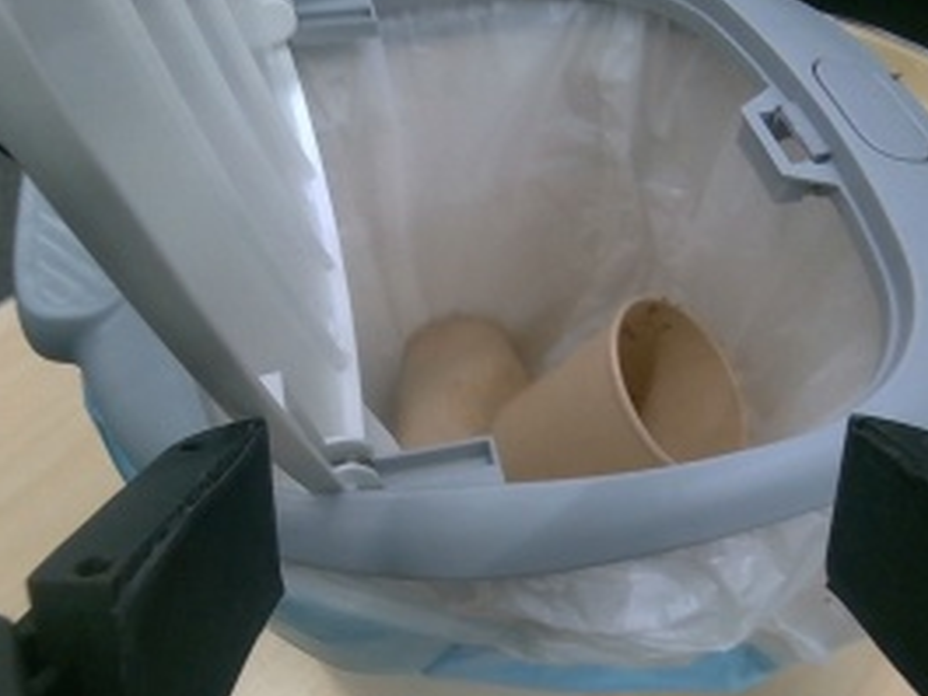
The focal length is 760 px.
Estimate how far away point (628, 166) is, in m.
0.29
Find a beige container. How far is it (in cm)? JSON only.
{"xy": [663, 365], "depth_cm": 31.5}
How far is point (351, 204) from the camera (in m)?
0.29
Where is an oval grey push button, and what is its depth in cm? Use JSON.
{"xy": [859, 89], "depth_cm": 19.4}
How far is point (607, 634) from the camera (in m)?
0.17
